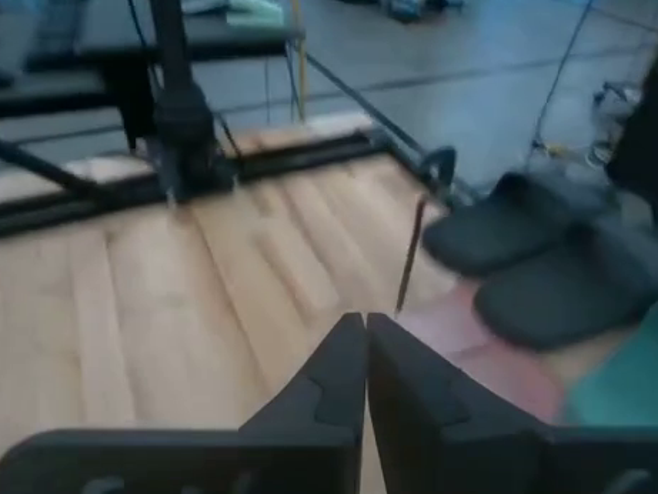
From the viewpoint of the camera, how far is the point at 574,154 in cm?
249.1

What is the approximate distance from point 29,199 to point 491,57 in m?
3.47

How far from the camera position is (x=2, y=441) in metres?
0.46

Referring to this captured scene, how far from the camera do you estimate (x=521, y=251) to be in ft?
1.59

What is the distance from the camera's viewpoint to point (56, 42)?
1.01 m

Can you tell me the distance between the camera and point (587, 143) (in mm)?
2587

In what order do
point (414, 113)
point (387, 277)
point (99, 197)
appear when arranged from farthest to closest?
1. point (414, 113)
2. point (99, 197)
3. point (387, 277)

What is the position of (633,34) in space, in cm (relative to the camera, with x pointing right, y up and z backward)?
(259.2, 180.7, -391.7)

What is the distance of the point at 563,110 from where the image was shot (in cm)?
287.6

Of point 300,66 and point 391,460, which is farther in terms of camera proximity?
point 300,66

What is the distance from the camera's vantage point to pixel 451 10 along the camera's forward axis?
4320 millimetres

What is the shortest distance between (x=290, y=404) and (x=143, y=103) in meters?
0.98

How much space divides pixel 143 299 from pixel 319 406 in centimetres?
59.2

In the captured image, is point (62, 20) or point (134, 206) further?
point (62, 20)

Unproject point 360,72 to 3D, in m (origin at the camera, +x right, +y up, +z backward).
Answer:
(0.212, 1.179, -3.118)

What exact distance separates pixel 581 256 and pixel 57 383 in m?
0.58

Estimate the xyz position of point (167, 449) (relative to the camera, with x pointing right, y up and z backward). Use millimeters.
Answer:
(-12, -15, -35)

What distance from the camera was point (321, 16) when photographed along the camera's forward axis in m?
3.97

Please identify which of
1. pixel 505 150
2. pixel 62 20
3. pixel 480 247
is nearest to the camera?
pixel 480 247

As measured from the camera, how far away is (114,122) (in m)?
0.99

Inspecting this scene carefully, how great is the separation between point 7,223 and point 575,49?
4.18 meters

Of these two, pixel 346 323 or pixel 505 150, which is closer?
pixel 346 323

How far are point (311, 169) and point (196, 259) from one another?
294 mm
